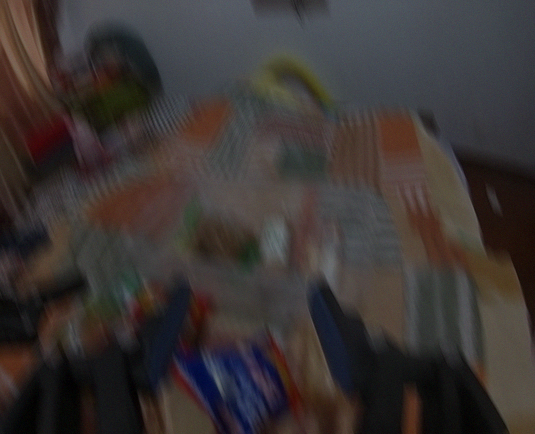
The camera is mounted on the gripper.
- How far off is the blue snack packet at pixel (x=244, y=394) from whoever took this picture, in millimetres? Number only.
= 160
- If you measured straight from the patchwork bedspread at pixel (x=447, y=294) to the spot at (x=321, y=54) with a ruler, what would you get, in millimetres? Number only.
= 1465
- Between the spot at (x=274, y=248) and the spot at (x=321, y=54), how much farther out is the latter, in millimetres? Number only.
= 1006
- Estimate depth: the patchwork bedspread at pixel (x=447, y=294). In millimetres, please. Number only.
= 248
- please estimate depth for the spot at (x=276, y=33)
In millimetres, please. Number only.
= 1264
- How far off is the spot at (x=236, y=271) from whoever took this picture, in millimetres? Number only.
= 232
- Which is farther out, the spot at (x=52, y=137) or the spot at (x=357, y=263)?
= spot at (x=52, y=137)
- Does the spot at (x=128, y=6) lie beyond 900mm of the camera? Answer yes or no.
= yes
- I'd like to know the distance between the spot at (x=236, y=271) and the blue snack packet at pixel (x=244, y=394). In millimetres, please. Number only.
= 107
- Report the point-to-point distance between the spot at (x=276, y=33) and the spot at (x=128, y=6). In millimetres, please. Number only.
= 1044
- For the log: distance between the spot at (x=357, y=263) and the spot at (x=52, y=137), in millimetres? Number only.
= 1227
